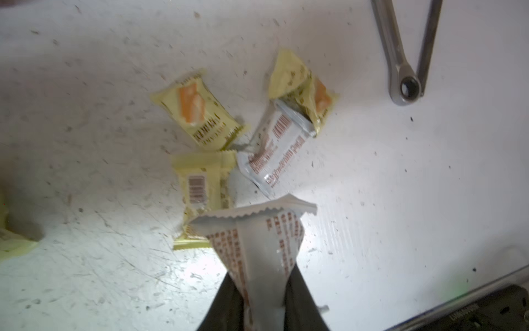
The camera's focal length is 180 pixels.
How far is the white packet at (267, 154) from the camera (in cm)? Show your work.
True size ≈ 7.5 cm
Edges: (250, 179), (298, 112)
Apparent size = sqrt((298 - 250)^2 + (179 - 112)^2) = 82 px
Depth = focal length * true size / apparent size = 180 * 7.5 / 82 = 16.5 cm
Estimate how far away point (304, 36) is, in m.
0.194
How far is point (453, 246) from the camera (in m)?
0.229
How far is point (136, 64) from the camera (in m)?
0.167
